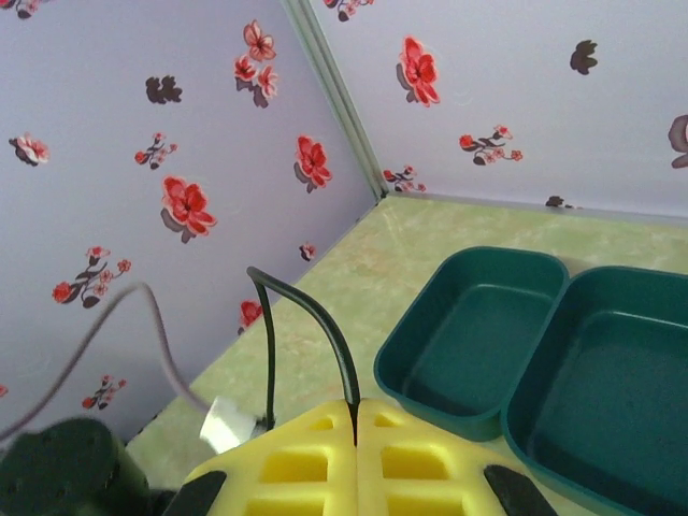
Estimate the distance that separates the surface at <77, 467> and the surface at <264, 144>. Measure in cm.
66.4 centimetres.

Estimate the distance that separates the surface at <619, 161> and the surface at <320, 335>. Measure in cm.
50.0 centimetres.

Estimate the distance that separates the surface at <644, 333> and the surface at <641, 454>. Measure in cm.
13.3 centimetres.

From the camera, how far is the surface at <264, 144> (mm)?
796 millimetres.

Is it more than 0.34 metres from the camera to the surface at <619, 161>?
Yes.

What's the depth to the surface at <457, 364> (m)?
0.514 metres.

